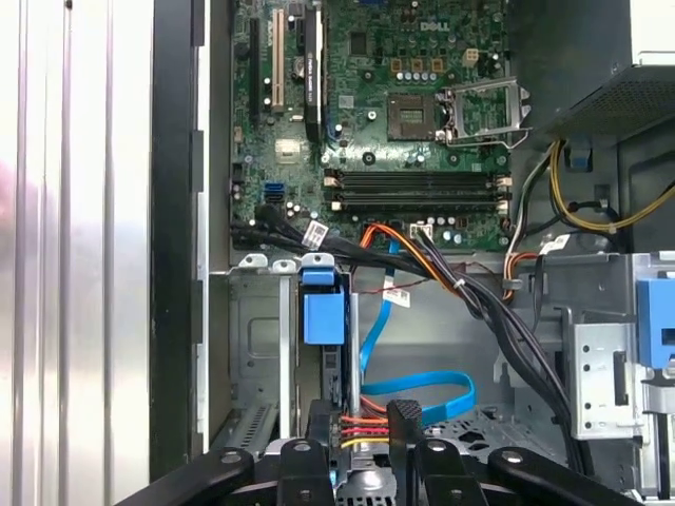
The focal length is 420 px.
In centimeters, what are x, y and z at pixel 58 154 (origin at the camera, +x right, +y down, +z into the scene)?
(-25.5, -9.7, 38.0)

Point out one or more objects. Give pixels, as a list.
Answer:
- blue flat cable (422, 383)

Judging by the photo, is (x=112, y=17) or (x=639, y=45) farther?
(x=112, y=17)

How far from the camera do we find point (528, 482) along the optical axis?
0.103 m

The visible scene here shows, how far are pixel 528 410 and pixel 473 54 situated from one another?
0.309 metres

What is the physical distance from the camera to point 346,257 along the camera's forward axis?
0.304 metres

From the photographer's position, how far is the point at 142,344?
374 millimetres

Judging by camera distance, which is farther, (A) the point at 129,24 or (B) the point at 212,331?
(A) the point at 129,24

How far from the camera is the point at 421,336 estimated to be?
382mm

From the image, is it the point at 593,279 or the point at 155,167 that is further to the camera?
the point at 593,279

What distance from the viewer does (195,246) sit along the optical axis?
0.686 feet

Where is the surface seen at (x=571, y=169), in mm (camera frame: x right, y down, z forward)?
(217, -84, 383)

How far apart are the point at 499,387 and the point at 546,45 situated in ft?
0.946

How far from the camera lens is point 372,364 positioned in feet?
1.245

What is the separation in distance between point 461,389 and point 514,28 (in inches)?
12.94

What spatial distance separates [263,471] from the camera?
11.0 centimetres

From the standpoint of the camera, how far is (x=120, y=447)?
1.211 ft

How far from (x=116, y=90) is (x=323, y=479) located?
0.410 metres
